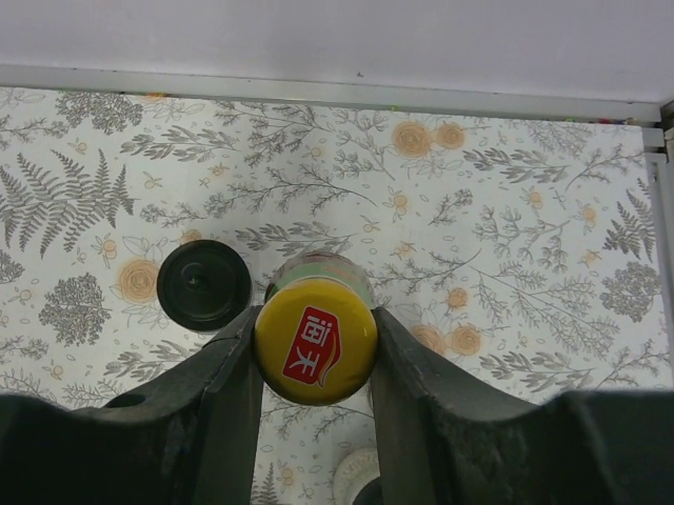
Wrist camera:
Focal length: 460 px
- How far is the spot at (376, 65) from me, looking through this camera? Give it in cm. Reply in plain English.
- 44.3 cm from the camera.
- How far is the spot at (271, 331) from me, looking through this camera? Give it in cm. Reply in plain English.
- 11.6 cm from the camera.
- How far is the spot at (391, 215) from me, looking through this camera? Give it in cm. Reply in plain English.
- 44.1 cm from the camera.
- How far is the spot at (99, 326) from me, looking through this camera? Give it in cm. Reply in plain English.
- 38.6 cm from the camera.
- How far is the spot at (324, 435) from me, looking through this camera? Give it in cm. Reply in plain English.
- 39.3 cm from the camera.
